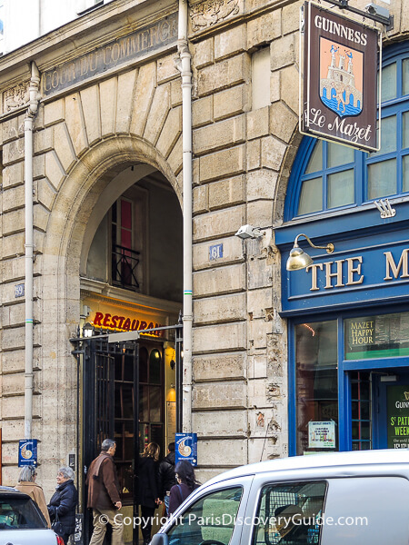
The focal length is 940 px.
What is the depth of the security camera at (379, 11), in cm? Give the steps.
Opposite edges: (365, 6), (389, 14)
Physical size ≈ 32.0 cm
Size in pixels = √((389 − 365)² + (14 − 6)²) = 25 px
Depth = focal length × physical size ÷ size in pixels = 940 × 32.0 ÷ 25 = 1203.2 cm
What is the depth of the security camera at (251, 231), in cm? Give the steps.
Opposite edges: (240, 226), (262, 236)
Physical size ≈ 33.3 cm
Size in pixels = √((262 − 240)² + (236 − 226)²) = 24 px
Depth = focal length × physical size ÷ size in pixels = 940 × 33.3 ÷ 24 = 1304.2 cm
